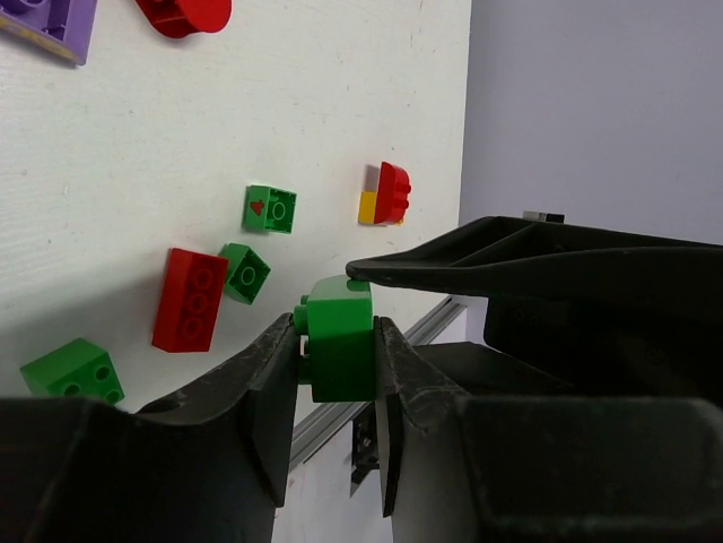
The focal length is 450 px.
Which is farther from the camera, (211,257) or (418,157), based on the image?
(418,157)

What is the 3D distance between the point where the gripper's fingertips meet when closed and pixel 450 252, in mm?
63

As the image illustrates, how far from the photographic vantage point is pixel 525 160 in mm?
696

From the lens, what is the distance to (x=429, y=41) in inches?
20.92

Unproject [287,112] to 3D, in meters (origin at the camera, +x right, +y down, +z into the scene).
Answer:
(-0.052, -0.129, 0.350)

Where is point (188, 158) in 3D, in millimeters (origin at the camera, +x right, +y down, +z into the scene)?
(-106, -75, 283)

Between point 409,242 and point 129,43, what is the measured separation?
0.407 meters

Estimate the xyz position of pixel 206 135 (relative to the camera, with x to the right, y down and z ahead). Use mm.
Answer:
(-97, -92, 291)

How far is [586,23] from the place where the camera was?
603 millimetres

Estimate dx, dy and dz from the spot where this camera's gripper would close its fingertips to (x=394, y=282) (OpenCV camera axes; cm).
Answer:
(2.0, -1.4, 0.7)

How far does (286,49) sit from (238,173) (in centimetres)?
10.5

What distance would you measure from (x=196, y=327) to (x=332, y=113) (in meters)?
0.227

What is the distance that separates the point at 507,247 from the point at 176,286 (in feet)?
0.653

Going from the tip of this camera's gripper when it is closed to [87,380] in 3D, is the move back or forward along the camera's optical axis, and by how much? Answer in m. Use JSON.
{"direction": "forward", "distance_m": 0.074}

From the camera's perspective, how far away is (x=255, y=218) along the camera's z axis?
324 millimetres

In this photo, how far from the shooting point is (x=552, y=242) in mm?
171

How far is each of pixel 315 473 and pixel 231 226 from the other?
29.8cm

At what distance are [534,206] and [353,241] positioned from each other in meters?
0.388

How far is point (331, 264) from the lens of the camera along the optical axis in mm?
440

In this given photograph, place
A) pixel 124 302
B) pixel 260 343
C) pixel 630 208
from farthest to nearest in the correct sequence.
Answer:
1. pixel 630 208
2. pixel 124 302
3. pixel 260 343

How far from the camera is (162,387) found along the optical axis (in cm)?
29.8

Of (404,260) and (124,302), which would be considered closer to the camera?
(404,260)

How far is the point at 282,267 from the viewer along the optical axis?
0.380 metres

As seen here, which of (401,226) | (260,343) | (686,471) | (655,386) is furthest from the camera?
(401,226)

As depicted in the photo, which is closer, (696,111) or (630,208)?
(696,111)

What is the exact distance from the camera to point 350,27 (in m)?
0.399

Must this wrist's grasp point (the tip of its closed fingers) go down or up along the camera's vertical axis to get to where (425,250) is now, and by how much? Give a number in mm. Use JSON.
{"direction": "up", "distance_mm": 27}
